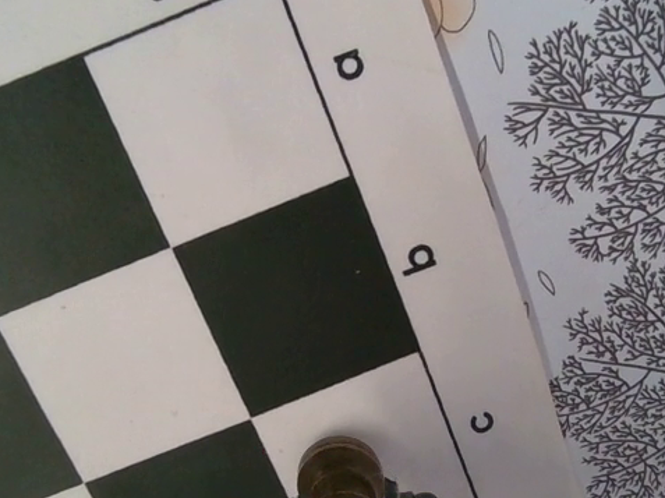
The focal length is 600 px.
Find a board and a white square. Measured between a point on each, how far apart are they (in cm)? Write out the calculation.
Board: pixel (131, 264), depth ≈ 11.3 cm
White square: pixel (205, 83), depth ≈ 10.7 cm
Gap across the image ≈ 3.6 cm
Depth gap = 11.3 - 10.7 = 0.6 cm
Total distance = √(gap across the image² + depth gap²) = √(3.6² + 0.6²) = 3.6 cm
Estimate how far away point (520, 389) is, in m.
0.123
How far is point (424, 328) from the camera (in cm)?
11.9
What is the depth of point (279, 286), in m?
0.116
